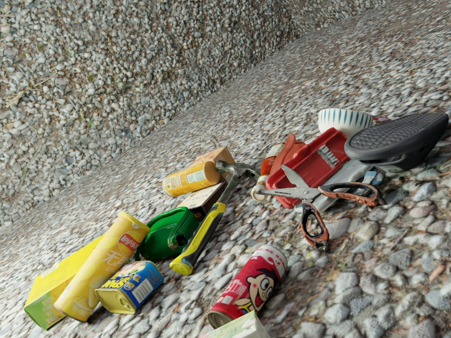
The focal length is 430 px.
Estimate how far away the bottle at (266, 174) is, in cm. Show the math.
Edge pixels: (275, 144), (256, 200)
Actual size across the line of sight ≈ 13.2 cm
Apparent size = √((275 - 256)² + (200 - 144)²) = 59 px
Depth = focal length · actual size / apparent size = 430 · 13.2 / 59 = 96.2 cm
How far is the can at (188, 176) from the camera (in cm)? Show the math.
Edge pixels: (163, 188), (216, 170)
Actual size across the line of sight ≈ 13.6 cm
Apparent size = √((216 - 163)² + (188 - 170)²) = 56 px
Depth = focal length · actual size / apparent size = 430 · 13.6 / 56 = 104.4 cm
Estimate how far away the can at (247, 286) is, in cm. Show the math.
Edge pixels: (277, 247), (215, 328)
Actual size across the line of sight ≈ 14.1 cm
Apparent size = √((277 - 215)² + (328 - 247)²) = 102 px
Depth = focal length · actual size / apparent size = 430 · 14.1 / 102 = 59.4 cm
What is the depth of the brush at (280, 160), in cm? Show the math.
Edge pixels: (300, 140), (266, 187)
Actual size across the line of sight ≈ 11.8 cm
Apparent size = √((300 - 266)² + (187 - 140)²) = 58 px
Depth = focal length · actual size / apparent size = 430 · 11.8 / 58 = 87.5 cm
